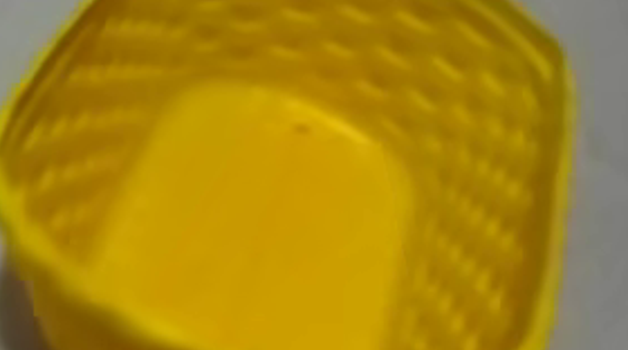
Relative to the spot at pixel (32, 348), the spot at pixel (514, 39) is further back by 6 cm.
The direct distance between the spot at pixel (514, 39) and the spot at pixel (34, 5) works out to 23 cm.
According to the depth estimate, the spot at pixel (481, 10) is 37 cm from the camera.
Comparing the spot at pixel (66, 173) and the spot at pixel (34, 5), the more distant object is the spot at pixel (34, 5).
